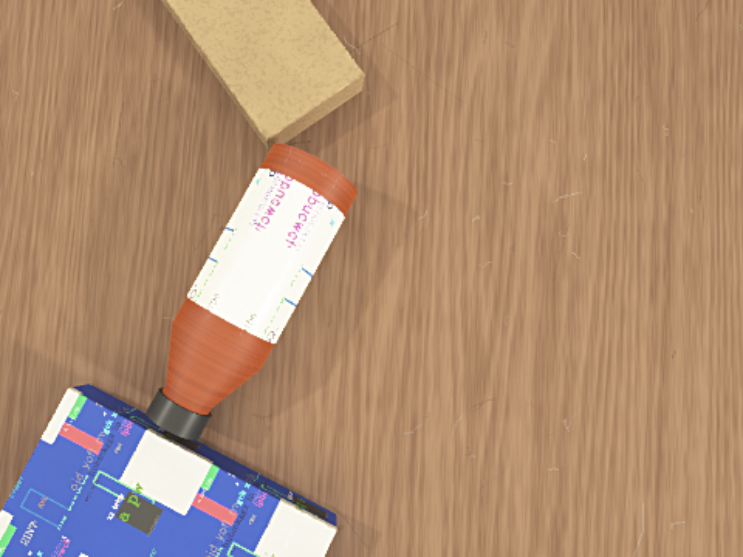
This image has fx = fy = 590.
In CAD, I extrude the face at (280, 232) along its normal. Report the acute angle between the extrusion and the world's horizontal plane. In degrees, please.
81
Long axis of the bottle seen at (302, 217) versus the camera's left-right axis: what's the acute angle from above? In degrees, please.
62
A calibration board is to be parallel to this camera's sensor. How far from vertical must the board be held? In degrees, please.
83
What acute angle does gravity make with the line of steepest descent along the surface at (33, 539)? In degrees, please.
90
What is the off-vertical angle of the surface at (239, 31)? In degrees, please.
90
